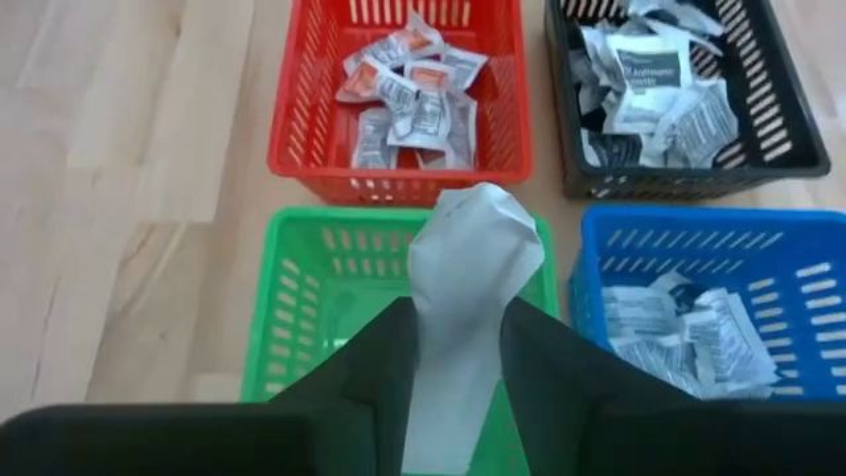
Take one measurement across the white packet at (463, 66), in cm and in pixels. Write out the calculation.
Real size: about 2.5 cm
Endpoints: (443, 53), (476, 75)
Size in pixels = sqrt((476 - 443)^2 + (75 - 53)^2) = 40 px
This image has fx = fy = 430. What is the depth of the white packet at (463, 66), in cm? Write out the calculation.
Distance from the camera = focal length * real size / size in pixels = 430 * 2.5 / 40 = 26.9 cm
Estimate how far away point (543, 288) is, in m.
0.16
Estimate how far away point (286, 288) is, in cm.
17.7
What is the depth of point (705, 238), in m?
0.19
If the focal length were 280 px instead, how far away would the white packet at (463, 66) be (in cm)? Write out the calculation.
Distance from the camera = focal length * real size / size in pixels = 280 * 2.5 / 40 = 17.5 cm
